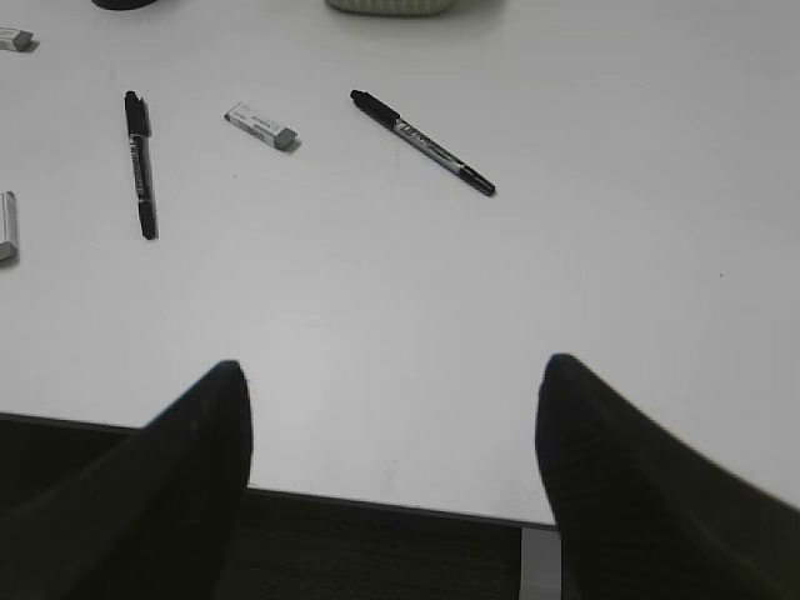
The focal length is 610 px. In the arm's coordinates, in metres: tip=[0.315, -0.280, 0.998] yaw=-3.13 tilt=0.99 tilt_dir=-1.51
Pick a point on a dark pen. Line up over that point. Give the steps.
Dark pen: at (134, 105)
Spot straight below the gripper: (423, 562)
Gap right in the image ≈ -0.206 m
Gap up in the image ≈ 0.317 m
Image right, in the arm's axes = (cos(yaw), sin(yaw)) = (cos(-3.13), sin(-3.13)) = (-1.000, -0.012)
Image up, in the arm's axes = (-sin(yaw), cos(yaw)) = (0.012, -1.000)
Move = gap right · image right + gap up · image up = -0.206 · (-1.000, -0.012) + 0.317 · (0.012, -1.000) = (0.210, -0.315) m
Goal = tip + move = (0.315, -0.280) + (0.210, -0.315) = (0.525, -0.595) m
Length of the move = √(0.210² + (-0.315)²) = 0.379 m
Already lined up (within 0.02 m)? 0.379 ≥ 0.02, so no
